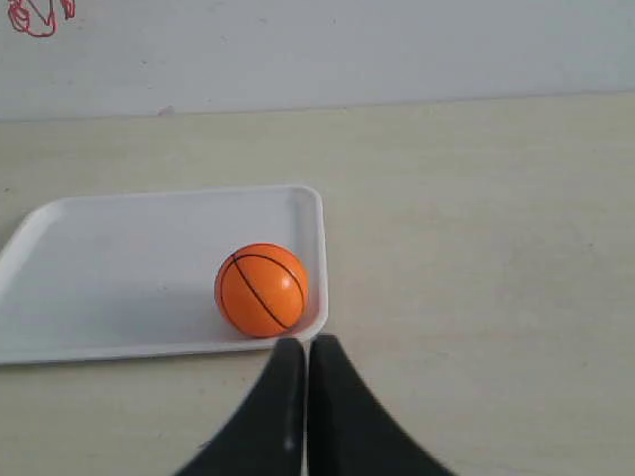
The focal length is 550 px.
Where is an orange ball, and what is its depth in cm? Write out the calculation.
Pixel: (261, 282)
Edge pixels: (214, 290), (307, 290)
Span in the image = 307 - 214 = 93 px
True span ≈ 5.8 cm
Distance from the camera = focal length × true span / span in the image = 550 × 5.8 / 93 = 34.3 cm
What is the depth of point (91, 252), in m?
0.460
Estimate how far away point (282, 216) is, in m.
0.484
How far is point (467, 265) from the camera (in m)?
0.415
